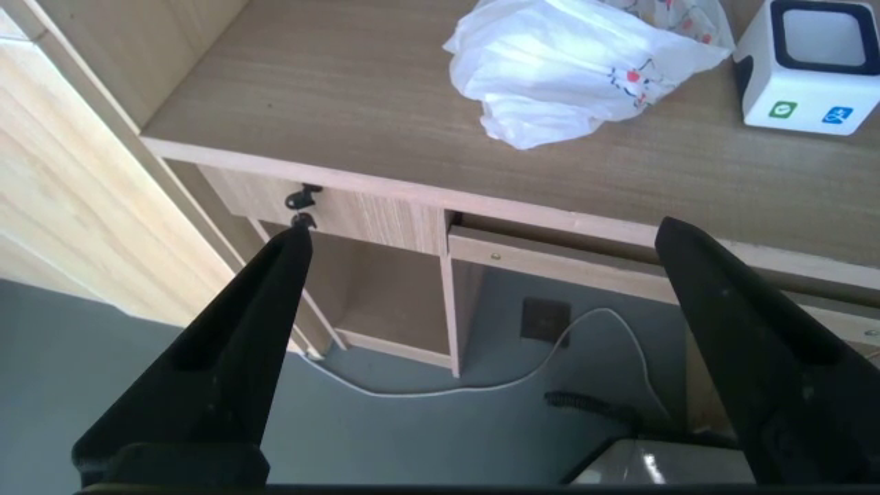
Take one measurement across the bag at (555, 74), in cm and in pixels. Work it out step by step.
True size ≈ 22.3 cm
Edges: (450, 74), (693, 74)
Apparent size = 693 − 450 = 243 px
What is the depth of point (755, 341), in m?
0.088
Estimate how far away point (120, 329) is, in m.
1.185
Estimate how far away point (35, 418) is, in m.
1.070
